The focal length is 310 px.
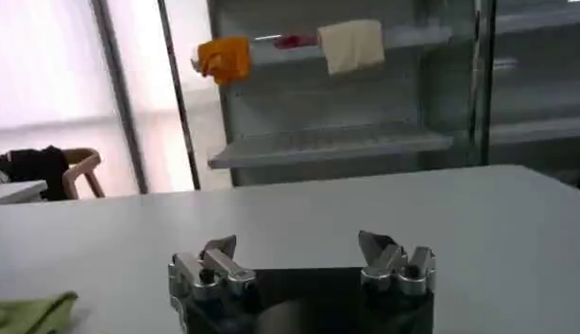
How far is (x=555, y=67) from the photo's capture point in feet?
4.364

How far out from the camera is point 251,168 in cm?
154.6

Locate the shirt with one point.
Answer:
(28, 316)

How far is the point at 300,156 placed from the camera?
1.166 m

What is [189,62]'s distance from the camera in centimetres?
168.7

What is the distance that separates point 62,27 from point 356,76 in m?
1.678

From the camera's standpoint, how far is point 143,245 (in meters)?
0.439

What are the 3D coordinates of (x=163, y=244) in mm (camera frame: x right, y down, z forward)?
(-177, 108, 435)

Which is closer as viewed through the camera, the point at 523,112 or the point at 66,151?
the point at 523,112

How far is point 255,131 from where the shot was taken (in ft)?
5.049

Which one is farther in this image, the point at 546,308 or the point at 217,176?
the point at 217,176

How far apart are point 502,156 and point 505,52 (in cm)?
44.4

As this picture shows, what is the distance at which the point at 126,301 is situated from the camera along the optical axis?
0.319 metres

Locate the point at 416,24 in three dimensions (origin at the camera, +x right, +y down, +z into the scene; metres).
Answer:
(0.548, -0.618, 1.363)

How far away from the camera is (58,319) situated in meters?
0.288

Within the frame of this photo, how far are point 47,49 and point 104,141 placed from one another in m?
0.594

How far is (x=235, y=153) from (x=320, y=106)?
1.554 feet
